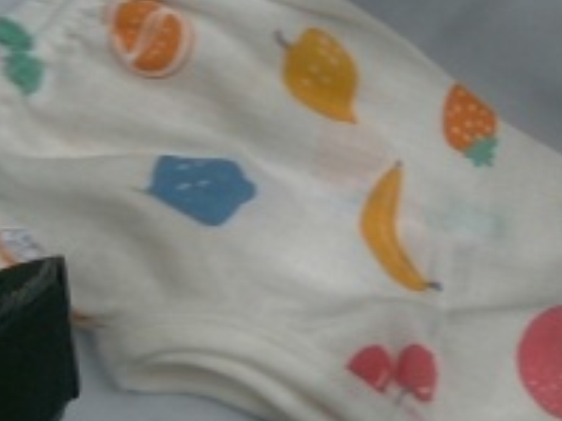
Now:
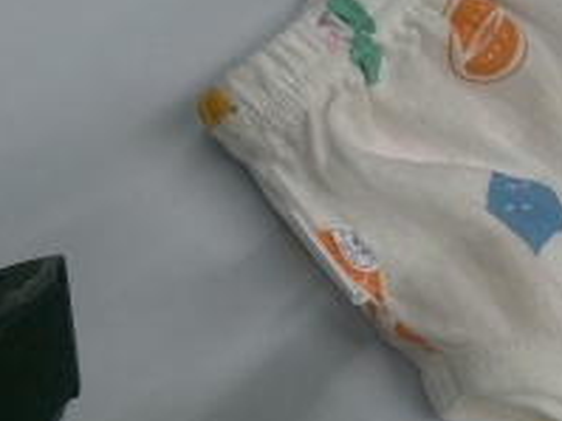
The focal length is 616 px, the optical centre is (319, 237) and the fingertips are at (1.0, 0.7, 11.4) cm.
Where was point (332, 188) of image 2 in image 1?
[1, 193]
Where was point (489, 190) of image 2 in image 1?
[155, 173]
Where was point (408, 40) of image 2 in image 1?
[67, 51]
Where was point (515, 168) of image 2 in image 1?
[203, 150]
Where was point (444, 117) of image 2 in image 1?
[110, 114]
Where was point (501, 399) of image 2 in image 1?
[154, 360]
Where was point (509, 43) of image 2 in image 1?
[173, 38]
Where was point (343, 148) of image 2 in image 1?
out of view
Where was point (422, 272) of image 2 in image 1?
[84, 256]
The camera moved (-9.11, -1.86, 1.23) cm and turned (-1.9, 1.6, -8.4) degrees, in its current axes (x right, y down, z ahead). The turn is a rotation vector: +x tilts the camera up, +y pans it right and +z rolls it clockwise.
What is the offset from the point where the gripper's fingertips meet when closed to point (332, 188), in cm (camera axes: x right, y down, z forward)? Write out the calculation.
Same point in image 1: (1, 193)
Lens distortion: small
With the camera's turn undone = (1, 193) rotated by (1.9, -1.6, 8.4) degrees = (-11, 123)
Shift in x = -11 - 332 = -343 px
Pixels from centre = -11 - 319 = -330 px
Depth = (focal length * move right - pixels from centre * move ahead) / shift = (616 * (-9.11) - (-330) * 1.23) / (-343) = (-5611.76 - (-405.9)) / (-343) = -5205.86 / (-343) = 15.2 cm
Right of the camera = (x - centre x) * depth / focal length = (332 - 319) * 15.2 / 616 = 0.3 cm
Down from the camera = (y - centre y) * depth / focal length = (188 - 237) * 15.2 / 616 = -1.2 cm
From the fingertips = (right, down, depth) - fingertips = (0.3, -1.2, 15.2) - (1.0, 0.7, 11.4) = (-0.7, -1.9, 3.8) cm
Between the fingers? no
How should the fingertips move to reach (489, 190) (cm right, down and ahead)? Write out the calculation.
Same point in image 1: (155, 173)
Lens distortion: small
With the camera's turn undone = (155, 173) rotated by (1.9, -1.6, 8.4) degrees = (148, 127)
Shift in x = 148 - 489 = -341 px
Pixels from centre = 148 - 319 = -171 px
Depth = (focal length * move right - pixels from centre * move ahead) / shift = (616 * (-9.11) - (-171) * 1.23) / (-341) = (-5611.76 - (-210.33)) / (-341) = -5401.43 / (-341) = 15.8 cm
Right of the camera = (x - centre x) * depth / focal length = (489 - 319) * 15.8 / 616 = 4.4 cm
Down from the camera = (y - centre y) * depth / focal length = (190 - 237) * 15.8 / 616 = -1.2 cm
From the fingertips = (right, down, depth) - fingertips = (4.4, -1.2, 15.8) - (1.0, 0.7, 11.4) = (3.4, -1.9, 4.4) cm
Between the fingers? no
